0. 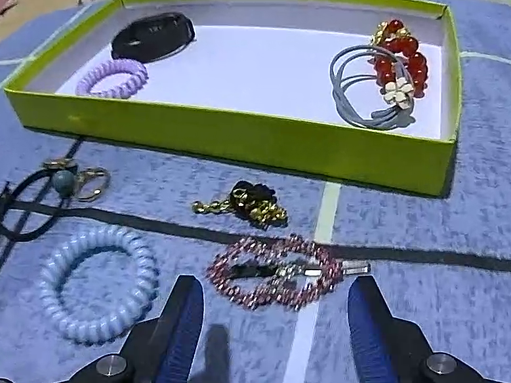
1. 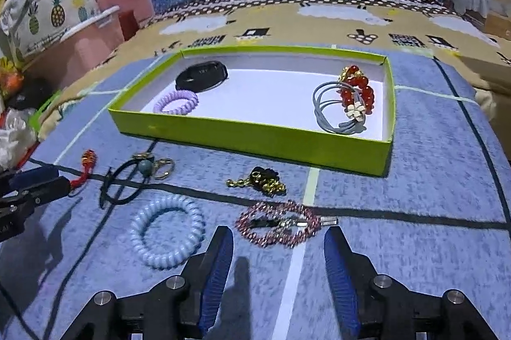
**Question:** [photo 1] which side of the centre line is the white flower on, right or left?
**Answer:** right

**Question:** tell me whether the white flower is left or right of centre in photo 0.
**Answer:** right

